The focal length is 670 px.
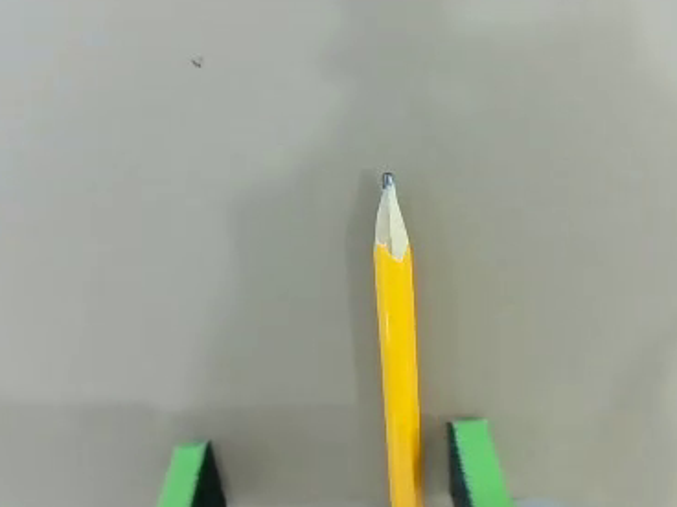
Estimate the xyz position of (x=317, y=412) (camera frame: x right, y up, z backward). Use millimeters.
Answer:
(-5, -37, -151)

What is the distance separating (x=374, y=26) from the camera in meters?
0.125

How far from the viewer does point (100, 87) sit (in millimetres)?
131

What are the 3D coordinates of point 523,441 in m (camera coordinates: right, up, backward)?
(0.045, -0.045, -0.151)

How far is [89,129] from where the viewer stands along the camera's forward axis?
0.134 meters

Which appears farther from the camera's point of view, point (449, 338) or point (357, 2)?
point (449, 338)

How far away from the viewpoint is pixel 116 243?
141 mm

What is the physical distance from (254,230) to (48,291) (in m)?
0.052

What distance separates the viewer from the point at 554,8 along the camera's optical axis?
0.401 feet

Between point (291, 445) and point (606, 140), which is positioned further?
point (291, 445)

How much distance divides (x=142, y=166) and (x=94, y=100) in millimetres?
18

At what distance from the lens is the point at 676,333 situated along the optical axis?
5.56 inches

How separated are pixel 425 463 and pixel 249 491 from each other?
45 mm

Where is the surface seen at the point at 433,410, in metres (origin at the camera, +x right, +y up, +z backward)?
(0.022, -0.036, -0.150)

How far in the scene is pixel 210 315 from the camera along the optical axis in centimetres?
14.5

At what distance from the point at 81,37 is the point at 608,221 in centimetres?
11.8

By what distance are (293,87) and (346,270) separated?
40 millimetres

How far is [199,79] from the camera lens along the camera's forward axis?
13.0 cm

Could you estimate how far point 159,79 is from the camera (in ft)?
0.428

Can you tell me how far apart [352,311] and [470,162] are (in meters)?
0.040
